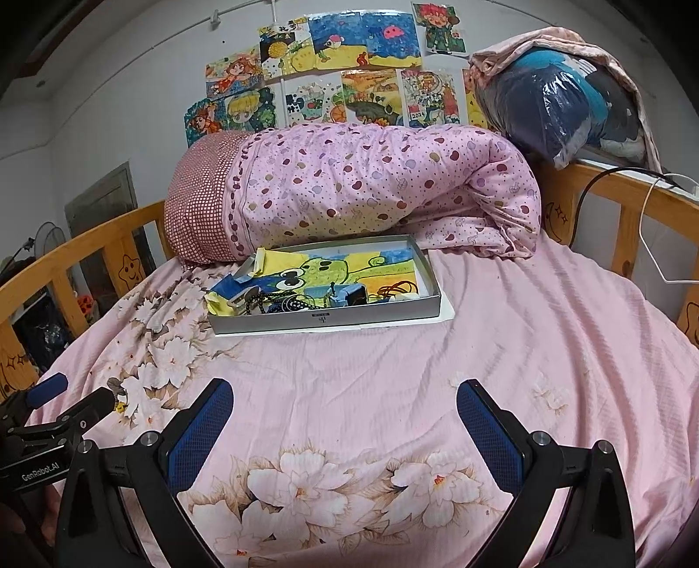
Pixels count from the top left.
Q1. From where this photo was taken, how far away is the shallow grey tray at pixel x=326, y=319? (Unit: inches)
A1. Roughly 14.2in from the viewpoint.

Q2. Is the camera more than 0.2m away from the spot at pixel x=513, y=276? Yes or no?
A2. Yes

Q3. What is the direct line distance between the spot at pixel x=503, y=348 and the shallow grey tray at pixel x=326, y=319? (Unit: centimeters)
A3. About 22.9cm apart.

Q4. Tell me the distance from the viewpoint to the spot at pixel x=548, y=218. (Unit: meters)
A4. The camera is 0.487m from the spot at pixel x=548, y=218.

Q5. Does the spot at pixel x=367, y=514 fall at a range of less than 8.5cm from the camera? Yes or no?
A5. No

